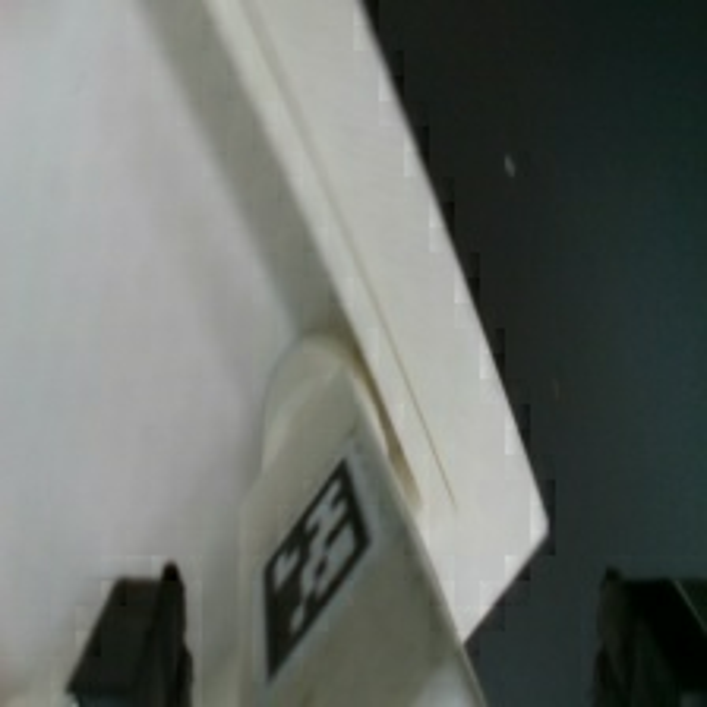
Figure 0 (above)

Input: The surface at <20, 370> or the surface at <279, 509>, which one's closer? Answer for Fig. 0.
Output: surface at <279, 509>
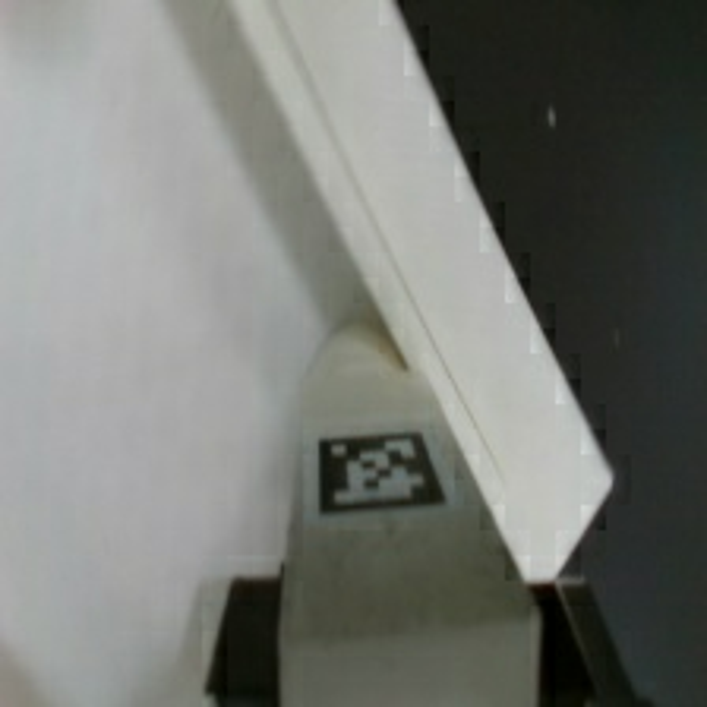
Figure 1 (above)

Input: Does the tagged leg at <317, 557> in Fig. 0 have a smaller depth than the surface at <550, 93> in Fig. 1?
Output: Yep
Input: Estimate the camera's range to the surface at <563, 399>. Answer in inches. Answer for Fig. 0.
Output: 6.6
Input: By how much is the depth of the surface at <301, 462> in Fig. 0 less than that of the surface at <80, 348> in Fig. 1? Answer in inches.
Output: 1.5
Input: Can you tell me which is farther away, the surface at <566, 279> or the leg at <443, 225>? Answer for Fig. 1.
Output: surface at <566, 279>
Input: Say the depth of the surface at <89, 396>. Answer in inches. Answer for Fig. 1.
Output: 5.6
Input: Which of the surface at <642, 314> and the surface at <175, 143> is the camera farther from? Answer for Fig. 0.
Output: surface at <642, 314>
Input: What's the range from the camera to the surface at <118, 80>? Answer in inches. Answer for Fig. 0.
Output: 5.2
